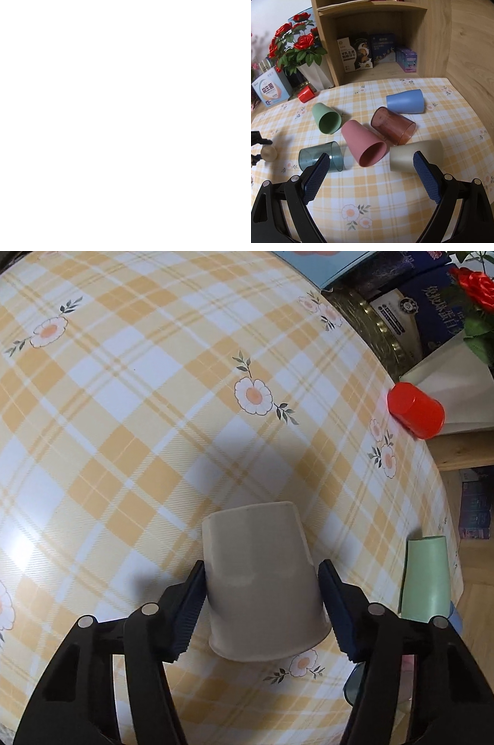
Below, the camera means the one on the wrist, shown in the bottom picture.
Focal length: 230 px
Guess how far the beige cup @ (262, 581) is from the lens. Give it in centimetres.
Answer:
Roughly 9 cm.
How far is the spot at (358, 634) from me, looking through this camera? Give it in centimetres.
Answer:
Somewhere near 6 cm.
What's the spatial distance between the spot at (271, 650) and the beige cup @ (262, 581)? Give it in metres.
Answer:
I get 0.03 m.
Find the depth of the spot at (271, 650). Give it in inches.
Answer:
Approximately 3 in.
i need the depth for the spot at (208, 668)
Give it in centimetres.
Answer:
It's about 12 cm away.
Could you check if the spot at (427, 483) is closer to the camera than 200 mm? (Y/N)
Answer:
N
